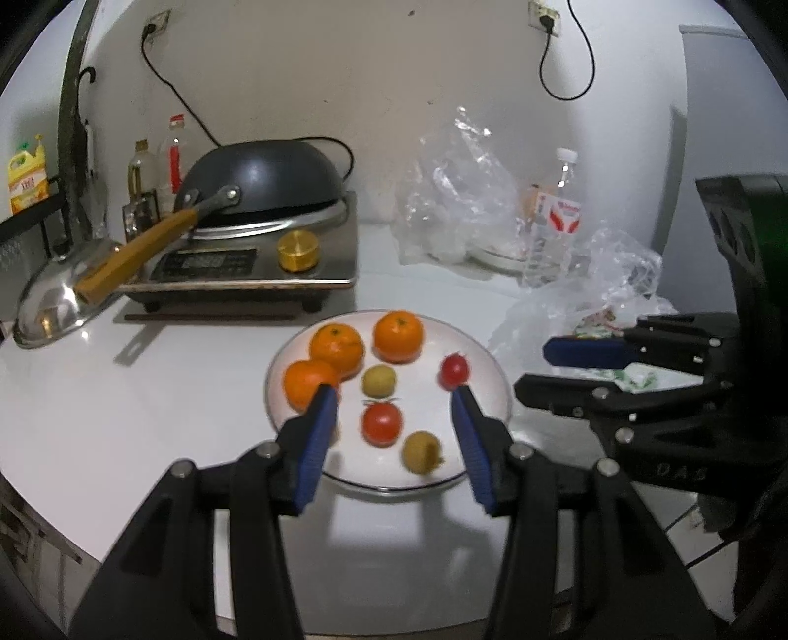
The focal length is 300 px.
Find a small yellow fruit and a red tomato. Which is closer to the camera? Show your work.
Small yellow fruit: pixel (378, 383), depth ≈ 21.6 cm
Red tomato: pixel (381, 421), depth ≈ 17.9 cm
Compare the depths: 17.9 < 21.6
Closer to the camera: red tomato
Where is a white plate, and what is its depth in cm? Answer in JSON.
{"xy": [359, 465], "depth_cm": 17.1}
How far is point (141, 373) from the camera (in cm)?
21.5
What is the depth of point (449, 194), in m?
0.384
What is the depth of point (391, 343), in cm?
24.3
